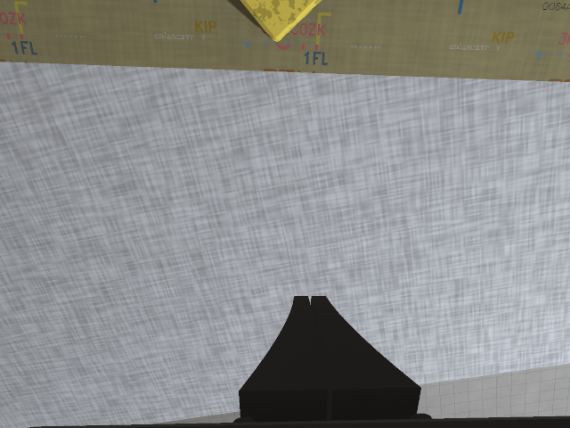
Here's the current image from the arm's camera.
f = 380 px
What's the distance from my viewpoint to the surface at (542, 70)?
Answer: 0.234 m.
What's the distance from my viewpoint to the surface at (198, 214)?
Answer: 0.275 m.
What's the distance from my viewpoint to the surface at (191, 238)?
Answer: 0.282 m.
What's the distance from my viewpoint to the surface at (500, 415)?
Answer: 1.336 m.
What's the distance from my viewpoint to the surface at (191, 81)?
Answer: 0.240 m.
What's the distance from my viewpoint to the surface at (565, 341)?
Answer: 0.316 m.
